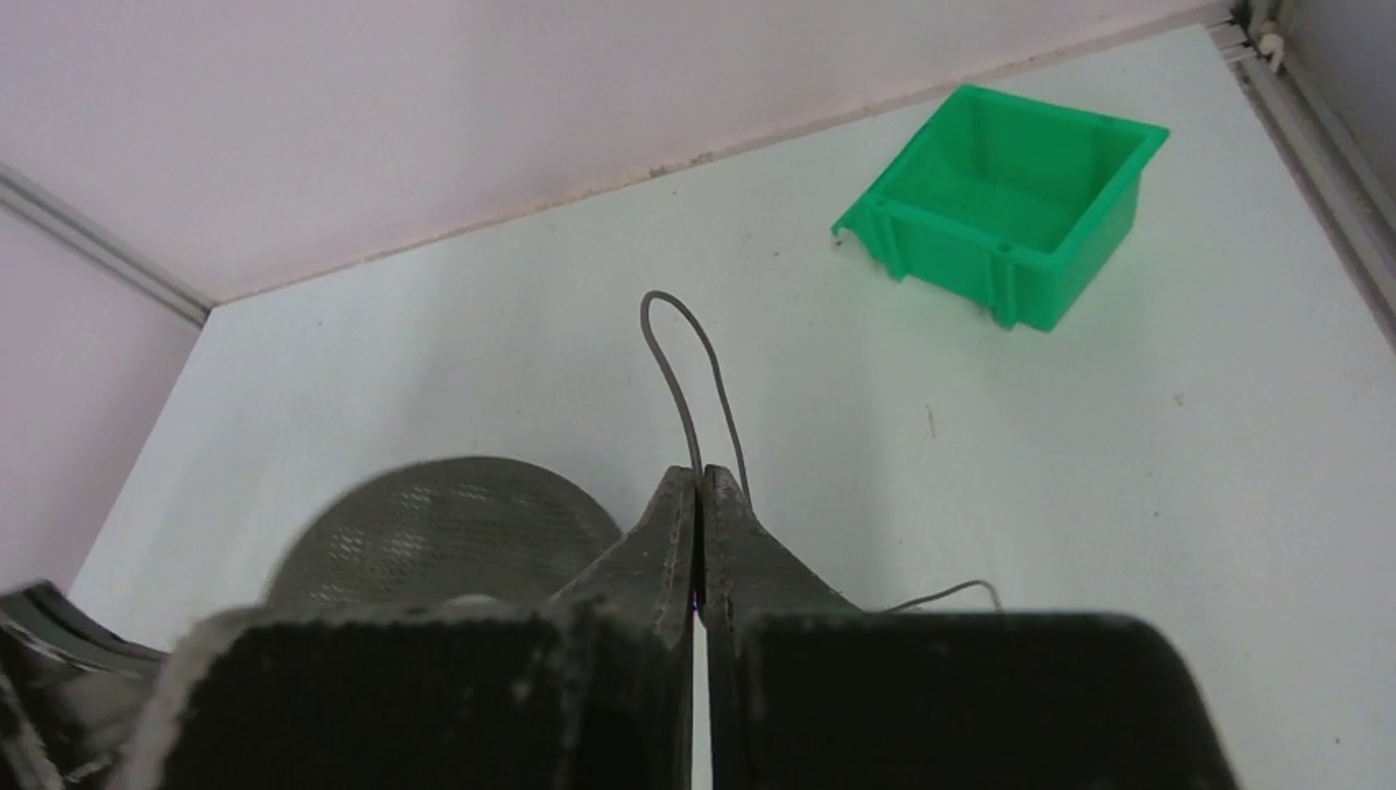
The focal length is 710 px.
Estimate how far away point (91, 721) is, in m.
0.281
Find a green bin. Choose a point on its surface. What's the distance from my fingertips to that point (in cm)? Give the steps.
Where the fingertips would meet: at (701, 479), depth ≈ 14.9 cm
Green bin: at (1054, 165), depth ≈ 47.6 cm
Ahead = object depth - fingertip depth = 47.6 - 14.9 = 32.7 cm
Right of the fingertips ≈ 23.8 cm
Down from the fingertips ≈ -17.5 cm
Distance = sqrt(ahead^2 + right^2 + down^2) = sqrt(32.7^2 + 23.8^2 + (-17.5)^2) = 44.1 cm
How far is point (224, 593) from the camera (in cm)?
63.0
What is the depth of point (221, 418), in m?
0.772
